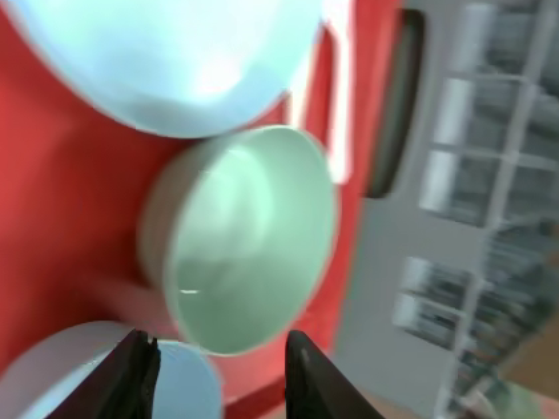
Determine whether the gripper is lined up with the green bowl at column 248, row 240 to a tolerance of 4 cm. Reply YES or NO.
NO.
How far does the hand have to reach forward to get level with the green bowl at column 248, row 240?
15 cm.
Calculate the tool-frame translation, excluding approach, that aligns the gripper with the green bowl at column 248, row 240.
Right: 2 cm, then down: 6 cm.
